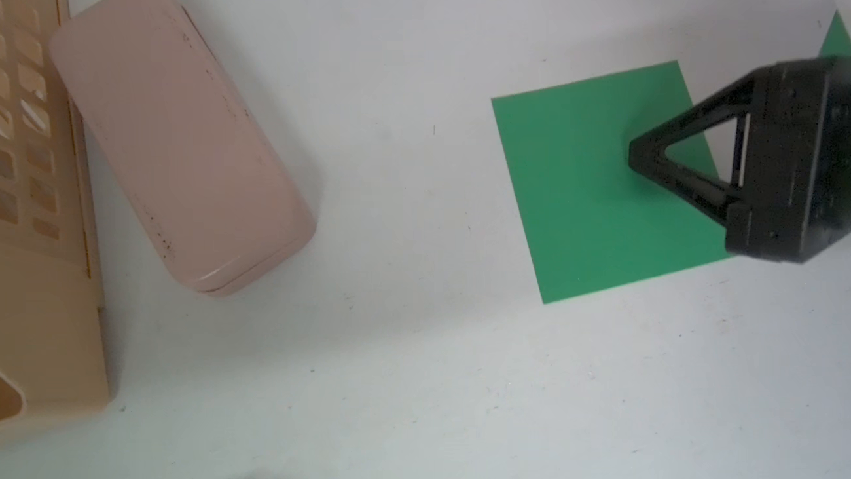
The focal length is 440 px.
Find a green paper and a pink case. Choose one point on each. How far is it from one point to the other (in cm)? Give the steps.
Green paper: pixel (611, 230), depth ≈ 24.7 cm
Pink case: pixel (209, 187), depth ≈ 21.7 cm
Offset across the image ≈ 20.8 cm
Depth offset = 24.7 - 21.7 = 3.0 cm
Total distance = √(offset across the image² + depth offset²) = √(20.8² + 3.0²) = 21.0 cm
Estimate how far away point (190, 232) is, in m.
0.212
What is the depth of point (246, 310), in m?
0.232
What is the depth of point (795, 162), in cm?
16.7
